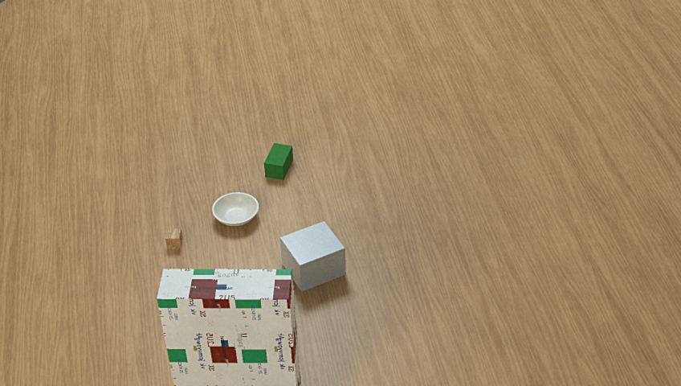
### I want to know how far the box @ (313, 256) is from the camera.
1.85 m

### Not the pixel distance, the real one: how far is the bowl @ (235, 208) from the cube @ (173, 238)?
0.14 m

### Tell me the distance from the viewpoint to the cube @ (173, 238).
1.95 m

### Which object, the point at (230, 29) or the block @ (279, 161), has more distance to the camera?
the point at (230, 29)

